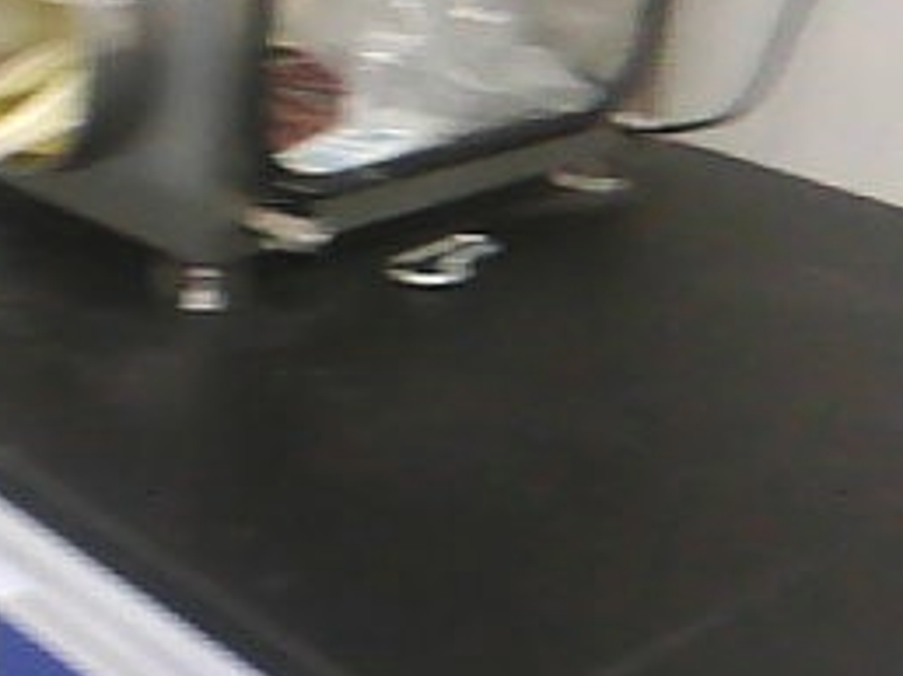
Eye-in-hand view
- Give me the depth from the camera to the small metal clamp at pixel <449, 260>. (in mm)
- 951 millimetres
